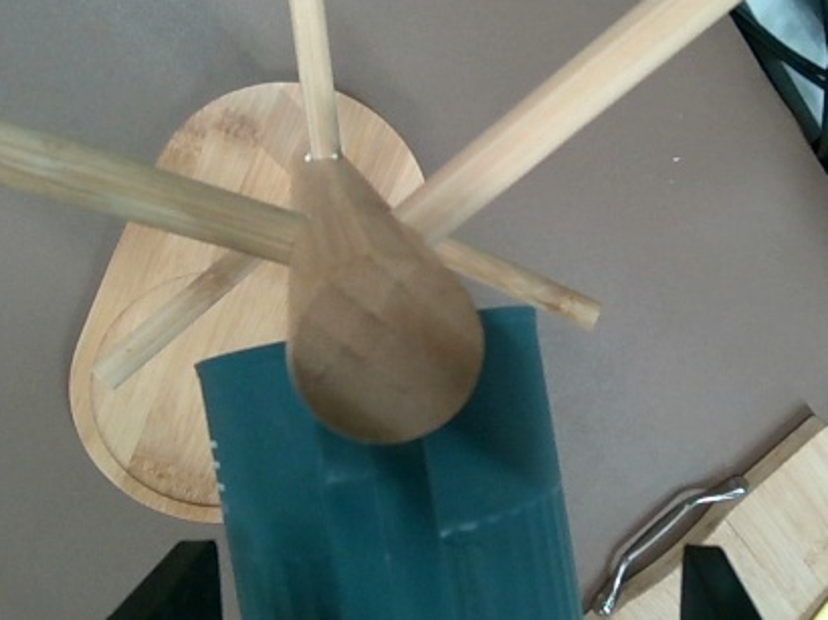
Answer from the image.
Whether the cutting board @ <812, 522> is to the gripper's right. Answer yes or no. Yes.
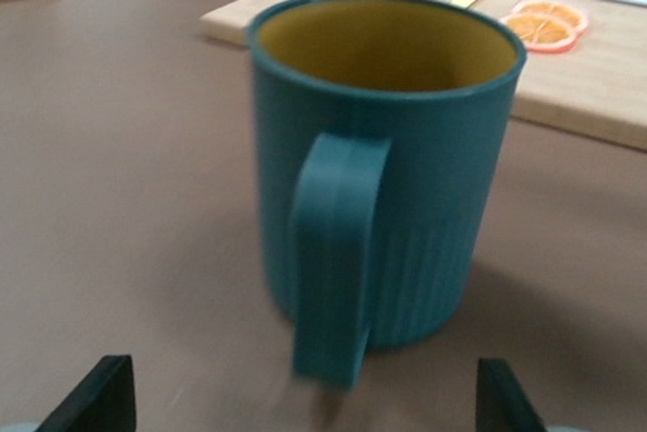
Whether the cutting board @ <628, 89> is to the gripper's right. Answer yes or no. Yes.
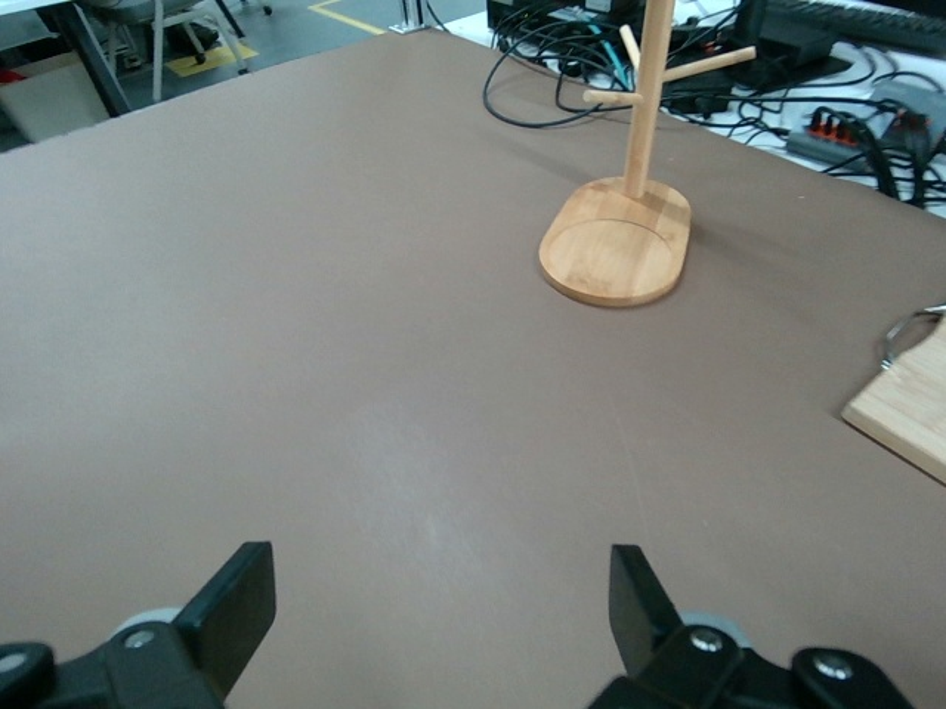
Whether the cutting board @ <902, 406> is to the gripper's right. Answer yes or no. Yes.
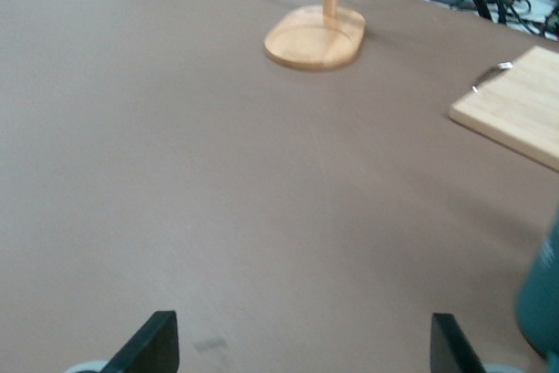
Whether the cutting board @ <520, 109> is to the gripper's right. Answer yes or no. Yes.
